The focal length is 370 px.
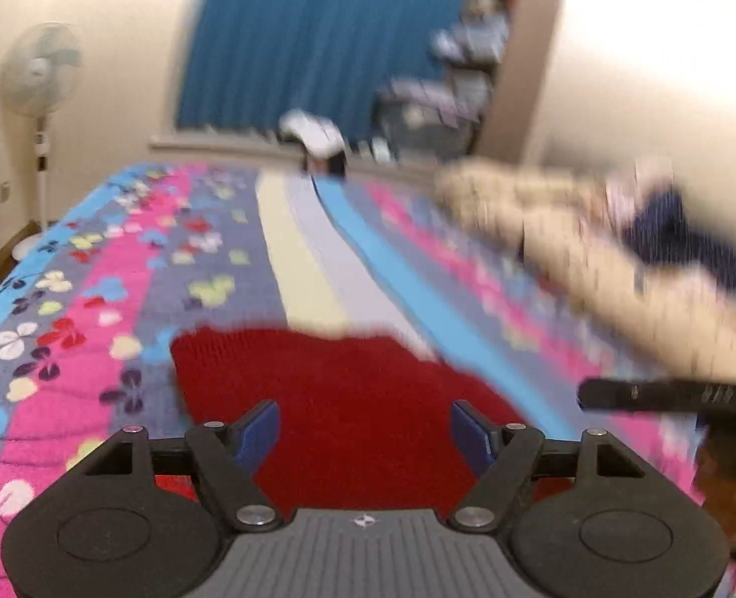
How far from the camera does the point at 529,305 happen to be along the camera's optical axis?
797mm

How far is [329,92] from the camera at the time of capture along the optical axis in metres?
2.278

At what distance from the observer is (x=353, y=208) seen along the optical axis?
1159 mm

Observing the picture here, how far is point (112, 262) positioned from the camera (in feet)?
1.650

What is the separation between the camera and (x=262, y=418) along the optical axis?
0.117 metres

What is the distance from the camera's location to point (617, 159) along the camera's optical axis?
5.214 ft

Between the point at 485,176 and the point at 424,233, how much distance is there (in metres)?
0.415

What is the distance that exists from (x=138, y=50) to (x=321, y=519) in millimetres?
2072

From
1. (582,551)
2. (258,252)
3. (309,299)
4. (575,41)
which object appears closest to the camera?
(582,551)

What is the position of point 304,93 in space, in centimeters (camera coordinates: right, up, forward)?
(-43.0, 140.5, 223.2)

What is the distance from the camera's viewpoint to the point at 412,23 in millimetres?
2182

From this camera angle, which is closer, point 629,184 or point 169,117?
point 629,184

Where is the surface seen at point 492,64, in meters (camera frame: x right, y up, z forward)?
(0.832, 1.599, 2.045)

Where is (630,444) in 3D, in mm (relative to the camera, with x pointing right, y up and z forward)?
(371, -199, 395)

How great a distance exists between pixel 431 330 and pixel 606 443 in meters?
0.481

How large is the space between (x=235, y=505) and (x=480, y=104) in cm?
265.9

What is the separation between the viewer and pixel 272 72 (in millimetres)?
2089

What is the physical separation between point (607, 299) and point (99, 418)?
98.2 centimetres

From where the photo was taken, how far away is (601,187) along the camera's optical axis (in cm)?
125.2

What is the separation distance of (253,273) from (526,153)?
92.07 inches

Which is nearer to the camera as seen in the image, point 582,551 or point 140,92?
point 582,551

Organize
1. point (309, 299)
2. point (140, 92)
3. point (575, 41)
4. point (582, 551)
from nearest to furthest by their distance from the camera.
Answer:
1. point (582, 551)
2. point (309, 299)
3. point (140, 92)
4. point (575, 41)

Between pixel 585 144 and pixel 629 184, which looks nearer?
pixel 629 184
